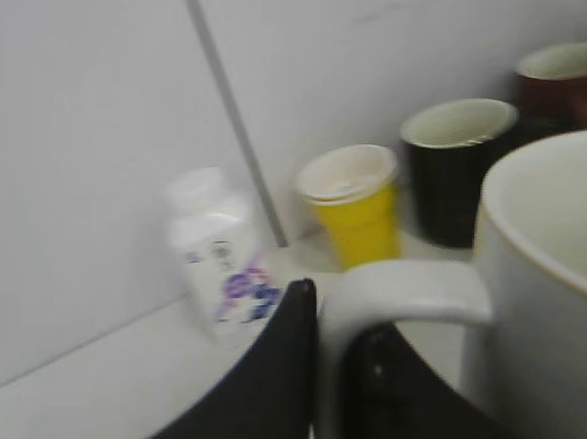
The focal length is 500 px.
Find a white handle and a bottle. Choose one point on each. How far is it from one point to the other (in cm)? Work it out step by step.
White handle: pixel (381, 293), depth ≈ 8.6 cm
Bottle: pixel (215, 236), depth ≈ 33.0 cm
Gap in the image plane ≈ 7.9 cm
Depth gap = 33.0 - 8.6 = 24.4 cm
Straight-line distance = √(gap in the image plane² + depth gap²) = √(7.9² + 24.4²) = 25.6 cm
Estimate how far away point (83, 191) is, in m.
0.382
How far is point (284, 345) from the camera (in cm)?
8.8
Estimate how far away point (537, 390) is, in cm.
7.9
